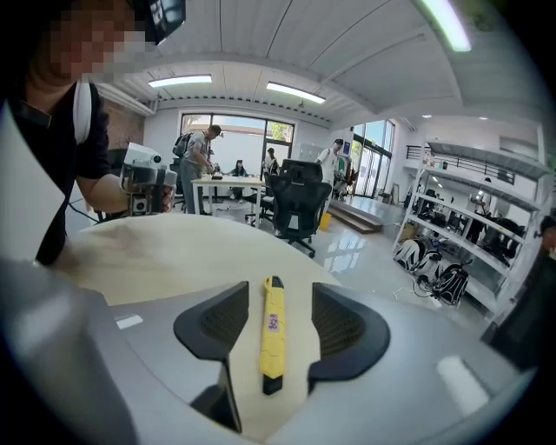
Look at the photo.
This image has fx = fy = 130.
I need to know which of the spot at pixel <367, 195> and the spot at pixel <371, 255> is farther from the camera. Answer in a sentence.
The spot at pixel <367, 195> is deeper.

Based on this photo, what's the distance between the spot at pixel <331, 229> and the spot at pixel <330, 127>? Measure in m. Answer in a sentence.
I'd say 3.66 m.

Can you estimate how far the spot at pixel <367, 195> is from the spot at pixel <274, 122>? Measure in m. Tell me briefly.
approx 5.20 m

what is distance of the spot at pixel <256, 158> to the camera
Measure in m. Answer in a sentence.
I'd say 3.91 m.

what is distance of the spot at pixel <331, 229> to the camera
Measure in m. Tell me briefly.
Somewhere near 2.44 m.

